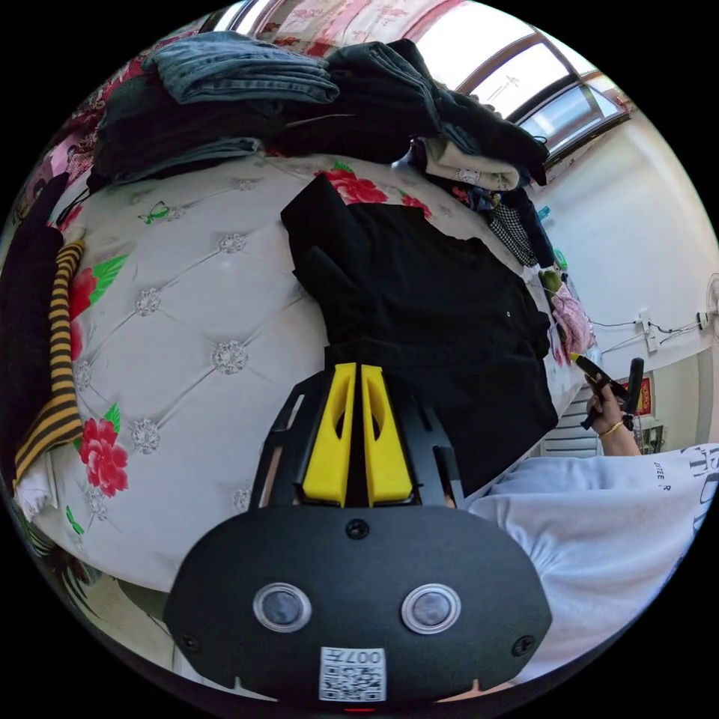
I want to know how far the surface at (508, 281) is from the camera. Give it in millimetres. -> 509 mm
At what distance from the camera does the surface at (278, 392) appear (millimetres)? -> 224 mm
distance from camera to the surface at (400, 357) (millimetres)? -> 287 mm
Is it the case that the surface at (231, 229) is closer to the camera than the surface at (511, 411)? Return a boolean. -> true
